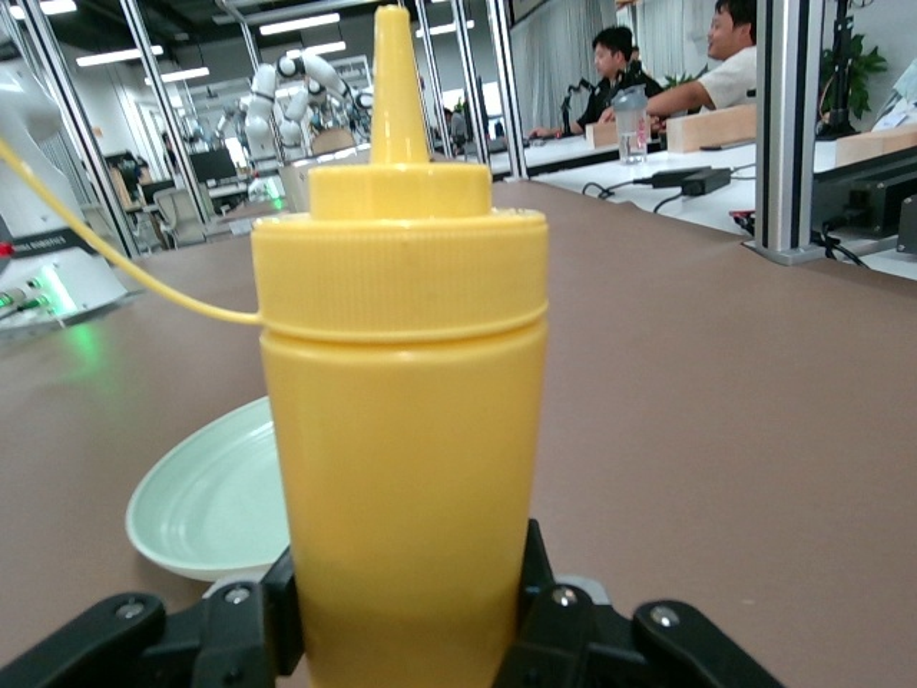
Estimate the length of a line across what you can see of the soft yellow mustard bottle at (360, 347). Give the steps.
Actual size ≈ 5.1 cm
Edges: (262, 347), (543, 347)
Size in the image = 543 - 262 = 281 px
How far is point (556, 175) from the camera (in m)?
1.61
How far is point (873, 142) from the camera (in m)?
0.95
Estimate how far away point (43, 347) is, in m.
0.81
